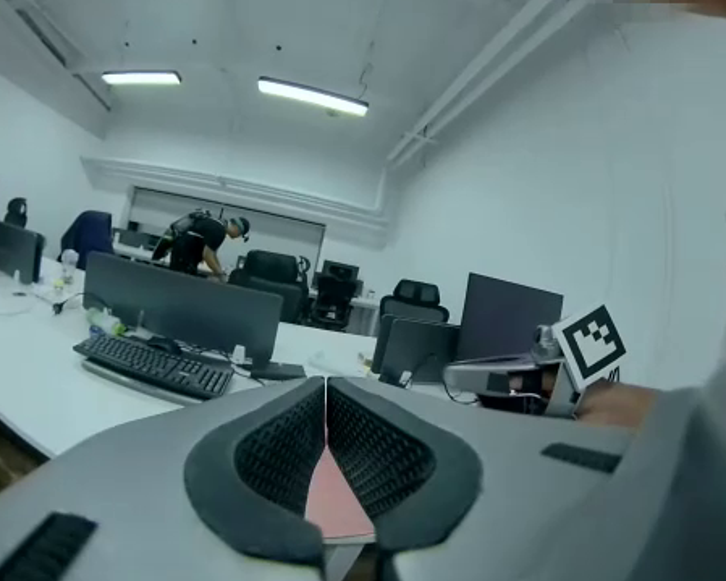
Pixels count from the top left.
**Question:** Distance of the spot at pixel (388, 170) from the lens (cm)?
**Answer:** Approximately 333.0 centimetres.

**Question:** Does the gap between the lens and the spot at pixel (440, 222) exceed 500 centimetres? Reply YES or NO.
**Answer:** NO.

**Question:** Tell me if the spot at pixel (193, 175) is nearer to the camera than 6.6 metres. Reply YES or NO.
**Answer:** YES.

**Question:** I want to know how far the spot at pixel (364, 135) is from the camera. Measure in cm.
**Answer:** Approximately 338.0 centimetres.

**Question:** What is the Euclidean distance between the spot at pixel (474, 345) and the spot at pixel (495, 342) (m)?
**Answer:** Approximately 0.105 metres.

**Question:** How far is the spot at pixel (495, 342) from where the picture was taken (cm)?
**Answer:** Approximately 89.4 centimetres.

